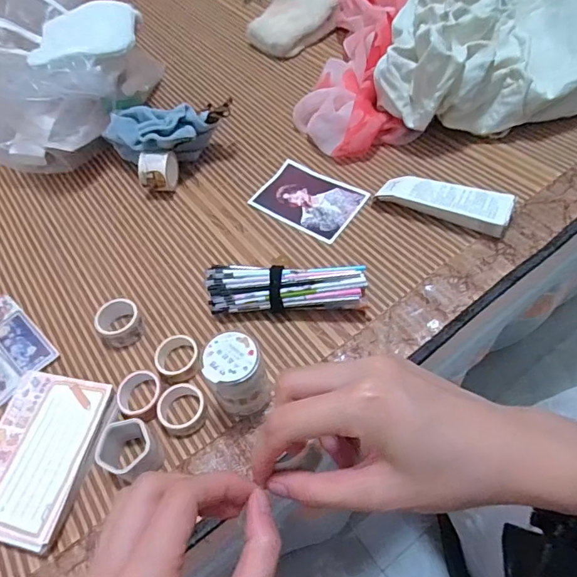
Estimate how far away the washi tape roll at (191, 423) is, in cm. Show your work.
Edge pixels: (181, 383), (181, 437)
Real size ~ 4.2 cm
Size in the image = 437 - 383 = 54 px
Focal length ~ 470 px
Distance = focal length * real size / size in the image = 470 * 4.2 / 54 = 36.6 cm
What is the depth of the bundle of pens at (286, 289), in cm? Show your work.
Edge pixels: (205, 287), (367, 287)
Real size ~ 13.7 cm
Size in the image = 367 - 205 = 162 px
Distance = focal length * real size / size in the image = 470 * 13.7 / 162 = 39.7 cm
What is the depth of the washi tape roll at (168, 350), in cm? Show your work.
Edge pixels: (176, 335), (176, 383)
Real size ~ 4.0 cm
Size in the image = 383 - 335 = 48 px
Distance = focal length * real size / size in the image = 470 * 4.0 / 48 = 39.2 cm
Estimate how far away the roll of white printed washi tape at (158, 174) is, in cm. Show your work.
Edge pixels: (137, 171), (178, 171)
Real size ~ 4.5 cm
Size in the image = 178 - 137 = 41 px
Distance = focal length * real size / size in the image = 470 * 4.5 / 41 = 51.6 cm
